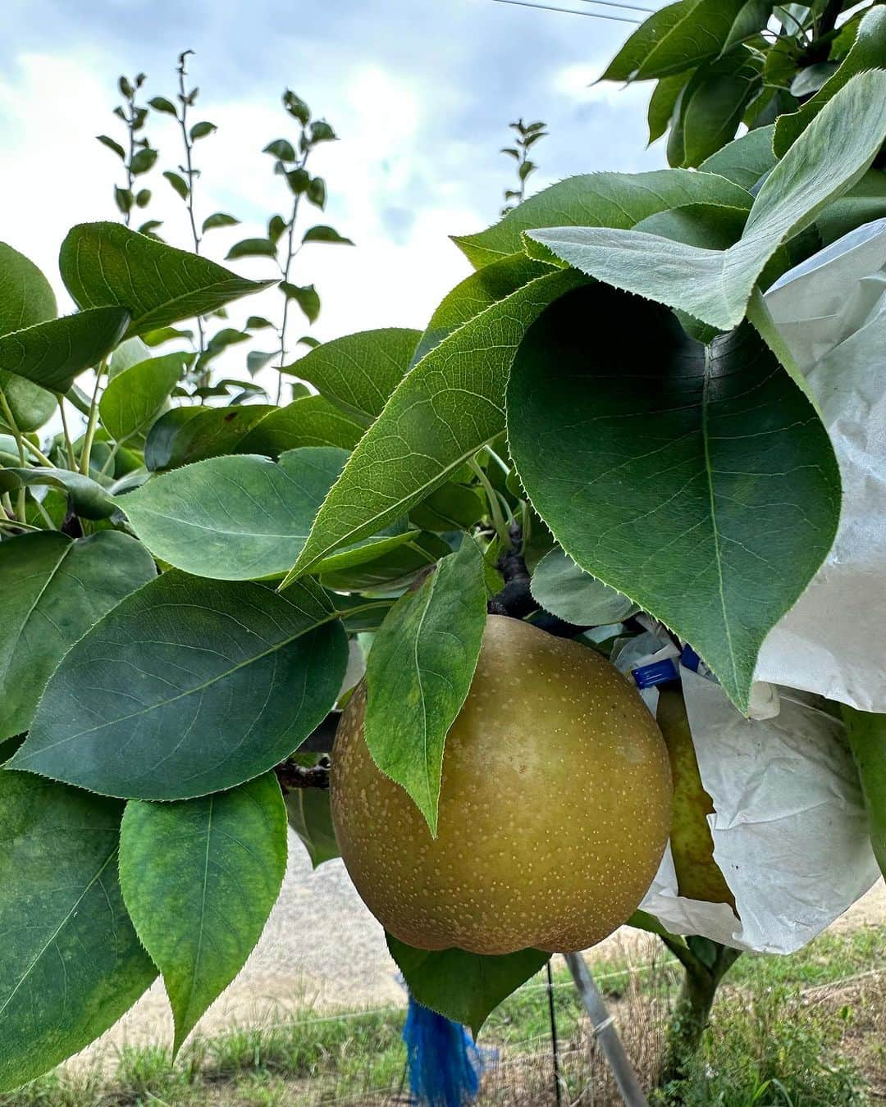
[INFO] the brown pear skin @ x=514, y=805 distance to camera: 0.394 m
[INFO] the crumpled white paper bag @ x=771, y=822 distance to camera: 0.441 m
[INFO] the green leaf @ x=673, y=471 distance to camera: 0.343 m
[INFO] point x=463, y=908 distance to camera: 0.403 m
